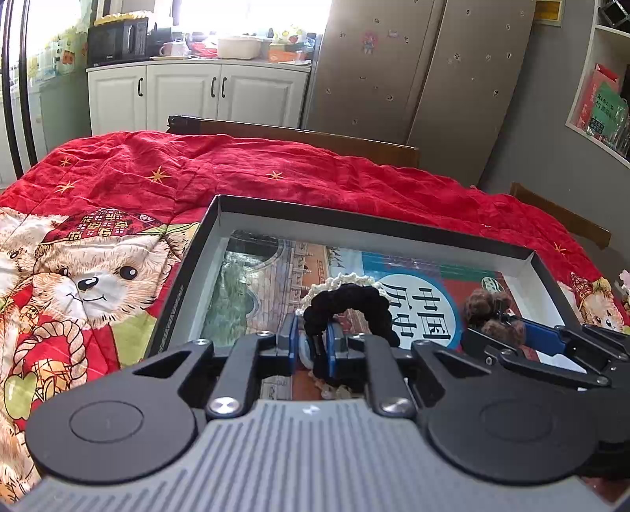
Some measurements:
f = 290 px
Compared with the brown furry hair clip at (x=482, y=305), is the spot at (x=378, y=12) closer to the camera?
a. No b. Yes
a.
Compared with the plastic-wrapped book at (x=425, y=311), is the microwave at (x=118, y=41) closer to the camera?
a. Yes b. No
b.
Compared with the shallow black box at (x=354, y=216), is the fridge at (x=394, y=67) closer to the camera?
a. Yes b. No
b.
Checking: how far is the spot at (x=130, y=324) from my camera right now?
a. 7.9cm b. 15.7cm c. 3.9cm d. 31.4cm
b.
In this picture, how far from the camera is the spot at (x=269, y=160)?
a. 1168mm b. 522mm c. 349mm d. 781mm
c.
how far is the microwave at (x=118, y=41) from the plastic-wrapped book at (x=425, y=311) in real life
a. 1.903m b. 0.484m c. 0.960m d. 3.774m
a.
